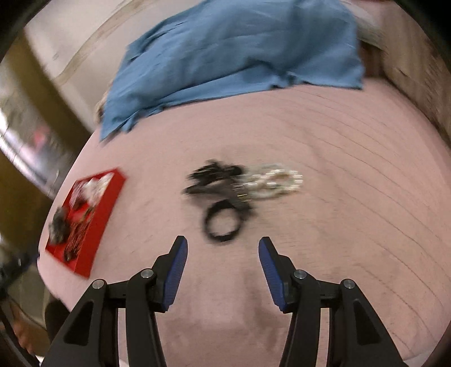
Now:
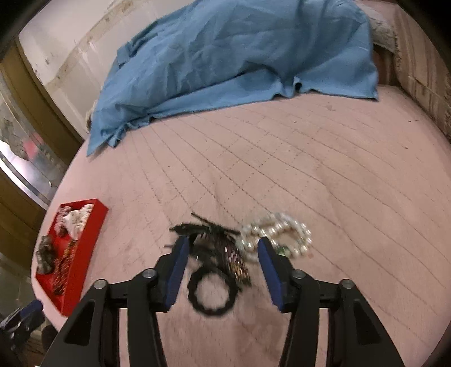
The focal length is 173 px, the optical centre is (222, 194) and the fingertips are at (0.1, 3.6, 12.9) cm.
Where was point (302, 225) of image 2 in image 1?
[294, 172]
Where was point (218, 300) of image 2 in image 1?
[227, 228]
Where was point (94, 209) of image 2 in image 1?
[113, 177]
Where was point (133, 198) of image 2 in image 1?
[150, 167]
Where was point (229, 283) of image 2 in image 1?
[236, 214]
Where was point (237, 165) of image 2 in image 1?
[240, 136]
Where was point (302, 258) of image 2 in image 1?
[294, 194]
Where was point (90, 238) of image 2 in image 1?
[108, 202]
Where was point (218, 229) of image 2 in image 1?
[226, 175]
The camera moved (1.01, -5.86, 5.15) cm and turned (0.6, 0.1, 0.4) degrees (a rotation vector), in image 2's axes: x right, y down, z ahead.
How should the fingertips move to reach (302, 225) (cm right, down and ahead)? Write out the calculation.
Match in image 1: (294, 172)
Lens distortion: small
Without the rotation = (294, 172) rotated by (-0.6, -0.1, -0.4) degrees = (293, 173)
Disparity in y = 173 - 225 = -52 px
Pixels from centre = 173 - 194 = -21 px
Depth = (focal length * move down - pixels from centre * move ahead) / disparity = (173 * (-5.86) - (-21) * 5.15) / (-52) = (-1013.78 - (-108.15)) / (-52) = -905.63 / (-52) = 17.4 cm
Right of the camera ~ 8.8 cm
Down from the camera ~ 3.4 cm
From the fingertips = (right, down, depth) - fingertips = (8.8, 3.4, 17.4) - (0.1, 3.6, 12.9) = (8.7, -0.2, 4.5) cm
Would closing now pinch that exact spot? no
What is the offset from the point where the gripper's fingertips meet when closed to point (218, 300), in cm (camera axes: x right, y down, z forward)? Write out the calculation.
Match in image 1: (227, 228)
Lens distortion: too large to triangulate
Depth ~ 14.8 cm
Right of the camera ~ -0.4 cm
Down from the camera ~ 10.4 cm
From the fingertips = (right, down, depth) - fingertips = (-0.4, 10.4, 14.8) - (0.1, 3.6, 12.9) = (-0.5, 6.8, 1.9) cm
Would closing now pinch that exact spot? no
